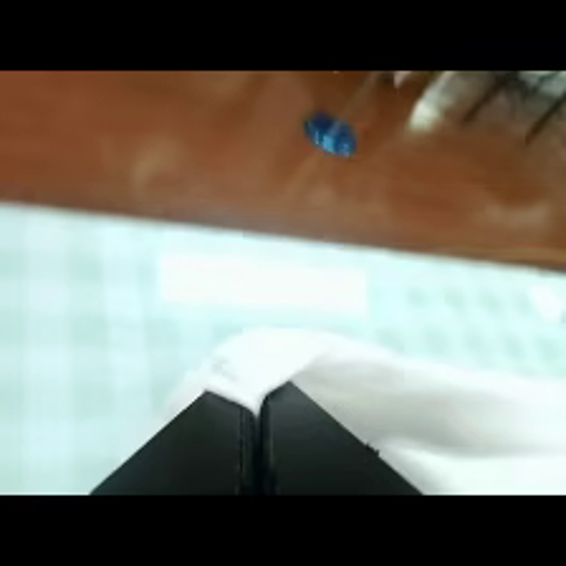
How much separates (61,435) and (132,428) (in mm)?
64

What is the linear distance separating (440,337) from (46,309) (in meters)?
0.507

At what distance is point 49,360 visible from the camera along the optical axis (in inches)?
22.44

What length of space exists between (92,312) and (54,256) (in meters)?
0.076

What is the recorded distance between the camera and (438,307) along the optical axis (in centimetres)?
85.6

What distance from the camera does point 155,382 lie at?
23.79 inches

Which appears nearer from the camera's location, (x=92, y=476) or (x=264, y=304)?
(x=92, y=476)

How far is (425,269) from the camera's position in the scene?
89.5 centimetres

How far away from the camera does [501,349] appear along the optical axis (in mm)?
862

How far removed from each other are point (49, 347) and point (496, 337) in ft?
2.017

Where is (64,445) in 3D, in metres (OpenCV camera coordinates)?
(-0.173, 0.133, 0.528)

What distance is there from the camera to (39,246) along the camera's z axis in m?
0.639

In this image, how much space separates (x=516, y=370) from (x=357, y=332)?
259 mm

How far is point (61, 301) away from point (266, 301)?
237 millimetres

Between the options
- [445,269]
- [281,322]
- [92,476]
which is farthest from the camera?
[445,269]

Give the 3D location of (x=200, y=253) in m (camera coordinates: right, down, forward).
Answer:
(-0.075, -0.047, 0.728)

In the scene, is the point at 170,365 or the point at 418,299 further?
the point at 418,299

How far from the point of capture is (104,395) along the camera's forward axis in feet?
1.882

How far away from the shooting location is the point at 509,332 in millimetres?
893

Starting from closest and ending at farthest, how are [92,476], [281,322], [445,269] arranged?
[92,476] → [281,322] → [445,269]

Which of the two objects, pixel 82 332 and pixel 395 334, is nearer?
pixel 82 332

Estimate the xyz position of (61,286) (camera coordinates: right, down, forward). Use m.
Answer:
(-0.206, -0.006, 0.621)

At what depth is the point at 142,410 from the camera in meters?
0.580
